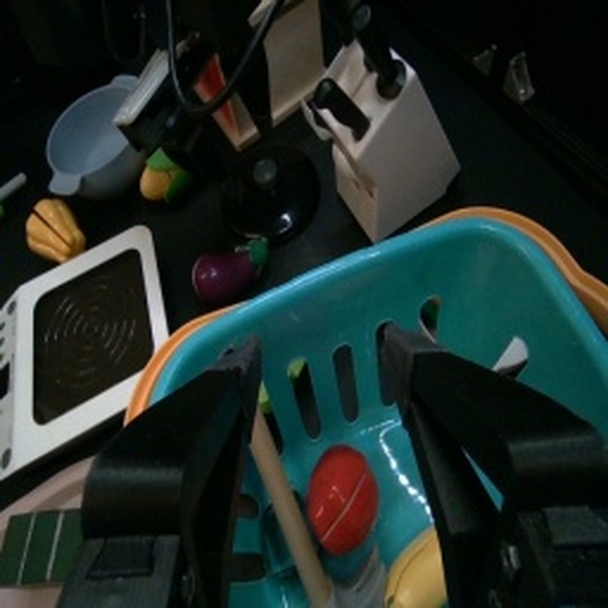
Question: Judge whether the teal basket at column 488, row 298 lies more than 50cm away from the camera. Reply YES or NO.
Answer: NO

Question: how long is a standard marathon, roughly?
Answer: About 42.2 km

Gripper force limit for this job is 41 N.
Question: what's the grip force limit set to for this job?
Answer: The gripper force limit is 41 N.

Question: what is distance of pixel column 547, row 96 to the camera
Answer: 36.3cm

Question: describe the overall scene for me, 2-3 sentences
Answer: A dark tabletop is covered with toy kitchen items, including play vegetables, a pale bowl and a knife block. A teal basket with slotted sides sits in front, nested in an orange one, with a few items inside it. Two black gripper fingers reach in from the bottom of the view.

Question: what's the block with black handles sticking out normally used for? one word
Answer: Storage

Question: Would you say pixel column 530, row 568 or pixel column 442, row 41 is farther from the camera?
Answer: pixel column 442, row 41

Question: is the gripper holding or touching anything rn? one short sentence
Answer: The gripper looks open, with nothing clearly held between its fingers.

Question: Find the distance between the red tomato at column 338, row 492 and the camera.
Answer: 22.7cm

